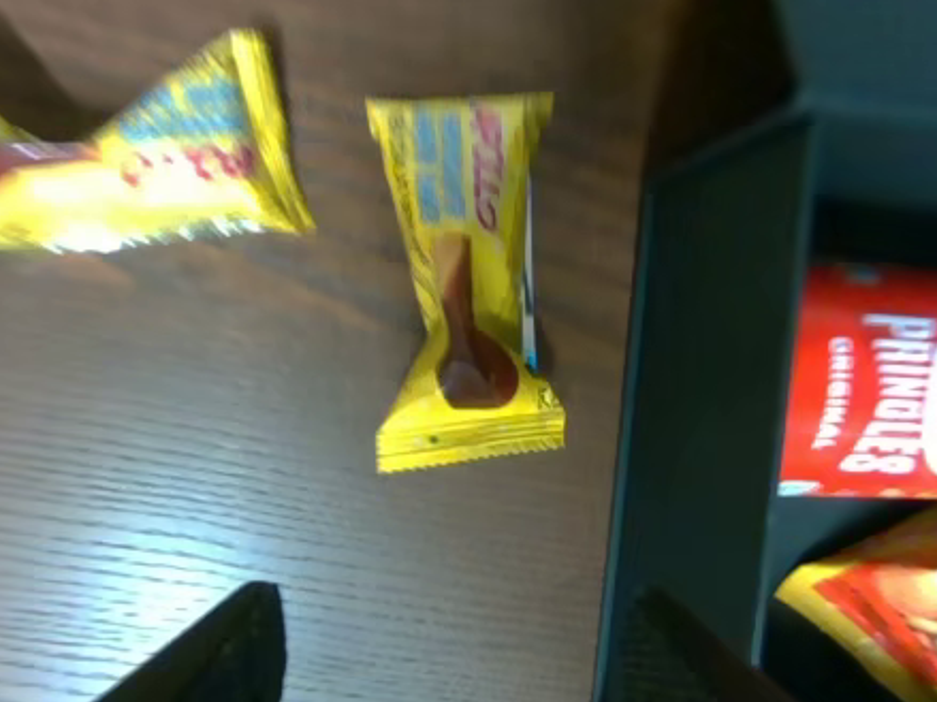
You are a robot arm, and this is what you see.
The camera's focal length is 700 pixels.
> how far is the yellow Apollo cake packet at [474, 408] off the gripper centerline, left or right, in m?
right: 0.008 m
> would 0.06 m of forward travel leave the gripper short of the yellow Apollo cake packet at [474, 408]
A: Yes
B: No
A
